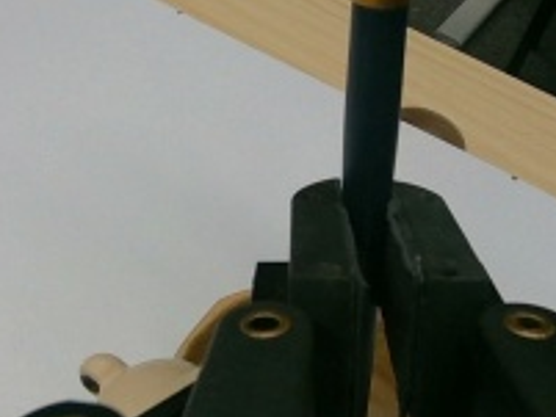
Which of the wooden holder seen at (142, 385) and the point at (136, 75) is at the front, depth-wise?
wooden holder seen at (142, 385)
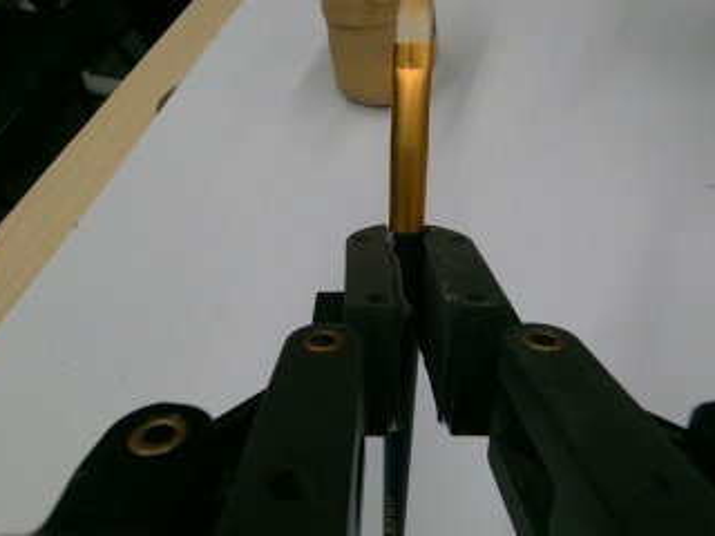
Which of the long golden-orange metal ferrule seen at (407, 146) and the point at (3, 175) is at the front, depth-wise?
long golden-orange metal ferrule seen at (407, 146)
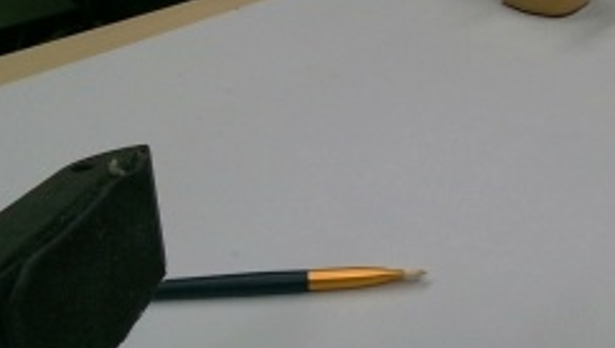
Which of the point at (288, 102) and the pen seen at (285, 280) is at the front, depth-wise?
pen seen at (285, 280)
